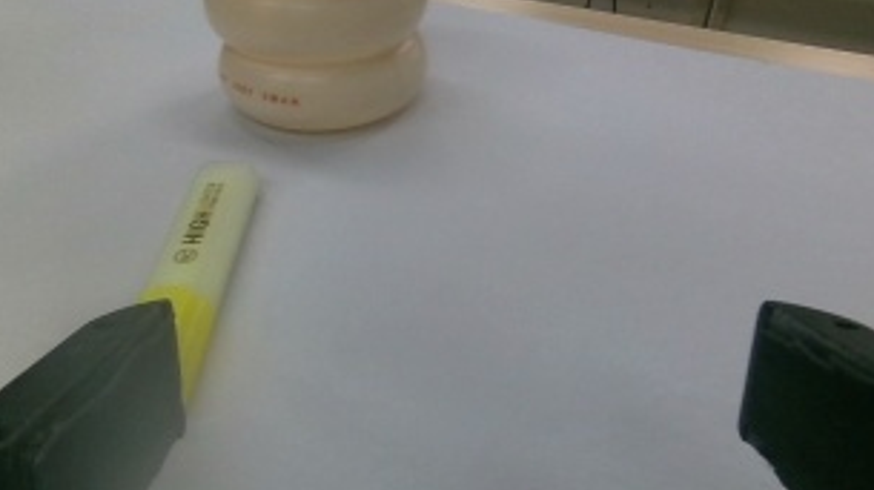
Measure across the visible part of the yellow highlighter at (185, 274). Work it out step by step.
Actual span ≈ 2.2 cm
Edges: (160, 266), (225, 287)
Span in the image = √((225 - 160)² + (287 - 266)²) = 68 px
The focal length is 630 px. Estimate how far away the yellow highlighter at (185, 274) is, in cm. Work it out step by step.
Distance = focal length · actual span / span in the image = 630 · 2.2 / 68 = 20.4 cm
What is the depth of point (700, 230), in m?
0.232
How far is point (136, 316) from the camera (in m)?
0.084
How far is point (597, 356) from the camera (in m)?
0.187
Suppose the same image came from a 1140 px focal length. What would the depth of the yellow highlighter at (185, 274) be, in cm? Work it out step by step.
Distance = focal length · actual span / span in the image = 1140 · 2.2 / 68 = 36.9 cm
